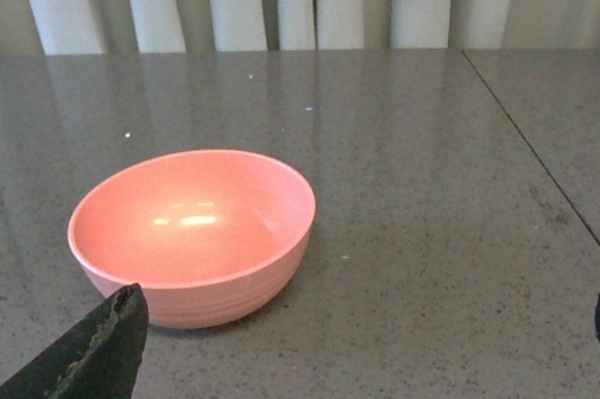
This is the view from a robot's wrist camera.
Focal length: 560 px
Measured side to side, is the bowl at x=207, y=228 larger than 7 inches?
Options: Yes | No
No
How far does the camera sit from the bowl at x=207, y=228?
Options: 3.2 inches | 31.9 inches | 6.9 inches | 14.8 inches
14.8 inches
